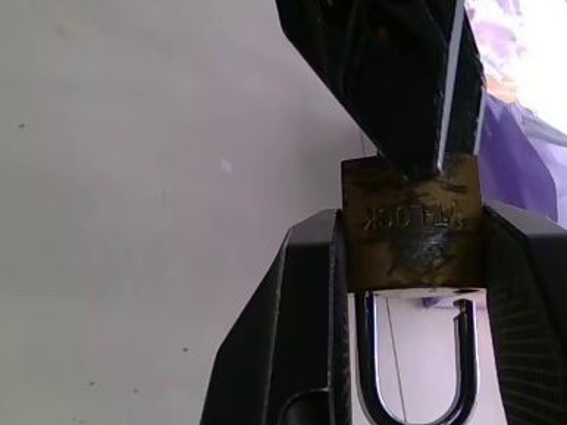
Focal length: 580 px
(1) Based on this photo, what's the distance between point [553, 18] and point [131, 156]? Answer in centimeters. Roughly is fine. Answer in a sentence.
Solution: In the real scene, point [553, 18] and point [131, 156] are separated by 32 centimeters, point to point.
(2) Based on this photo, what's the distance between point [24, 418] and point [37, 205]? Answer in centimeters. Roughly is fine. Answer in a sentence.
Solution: In the real scene, point [24, 418] and point [37, 205] are separated by 7 centimeters, point to point.
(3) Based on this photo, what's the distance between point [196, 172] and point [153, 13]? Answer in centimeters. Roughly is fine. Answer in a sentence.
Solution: In the real scene, point [196, 172] and point [153, 13] are separated by 8 centimeters, point to point.
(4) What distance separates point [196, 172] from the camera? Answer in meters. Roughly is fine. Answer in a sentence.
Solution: Along the camera's viewing axis, point [196, 172] is 0.25 meters out.
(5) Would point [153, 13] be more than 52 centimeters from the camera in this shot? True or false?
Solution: False.
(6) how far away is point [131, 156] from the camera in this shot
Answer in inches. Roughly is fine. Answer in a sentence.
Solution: The distance from the camera to point [131, 156] is 9 inches.
